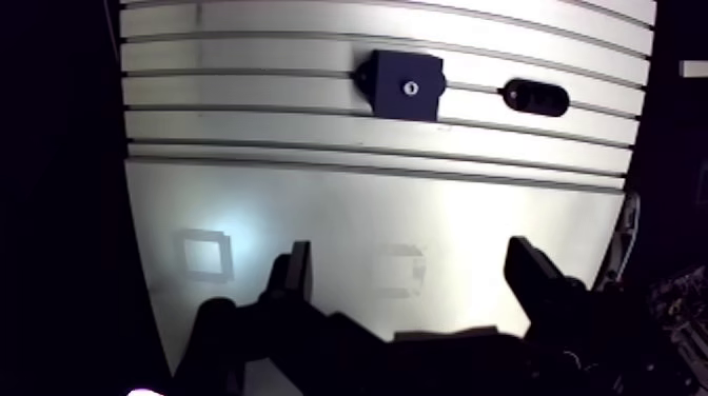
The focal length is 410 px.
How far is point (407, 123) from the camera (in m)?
0.527
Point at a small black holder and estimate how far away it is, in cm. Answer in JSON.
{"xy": [399, 79], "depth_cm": 43.6}
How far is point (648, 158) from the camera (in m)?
1.497
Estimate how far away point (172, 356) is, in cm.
70.3
